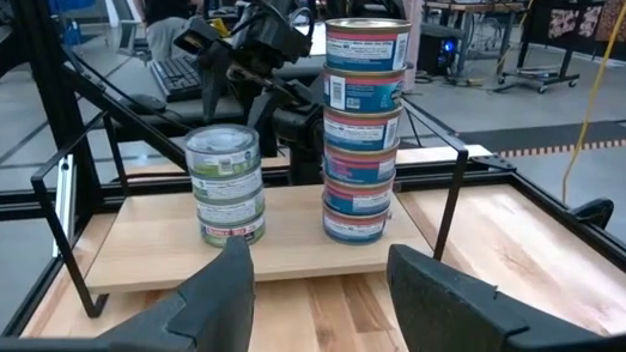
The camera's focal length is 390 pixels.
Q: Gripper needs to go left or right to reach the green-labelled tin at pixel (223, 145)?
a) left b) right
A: a)
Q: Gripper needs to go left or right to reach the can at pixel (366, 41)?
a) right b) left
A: a)
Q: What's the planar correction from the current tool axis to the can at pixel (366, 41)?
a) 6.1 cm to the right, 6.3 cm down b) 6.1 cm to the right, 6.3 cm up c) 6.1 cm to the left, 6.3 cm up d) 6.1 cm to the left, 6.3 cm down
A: b)
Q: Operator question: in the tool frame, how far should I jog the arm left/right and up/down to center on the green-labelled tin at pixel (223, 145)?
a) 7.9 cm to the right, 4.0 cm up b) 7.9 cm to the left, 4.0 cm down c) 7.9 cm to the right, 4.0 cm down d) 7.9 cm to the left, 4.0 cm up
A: b)
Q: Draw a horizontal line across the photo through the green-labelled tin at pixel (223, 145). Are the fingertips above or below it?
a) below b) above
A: a)
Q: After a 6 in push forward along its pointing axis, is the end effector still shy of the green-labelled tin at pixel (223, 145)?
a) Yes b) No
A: a)
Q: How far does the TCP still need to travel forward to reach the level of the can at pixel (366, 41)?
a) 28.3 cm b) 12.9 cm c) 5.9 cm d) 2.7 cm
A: a)
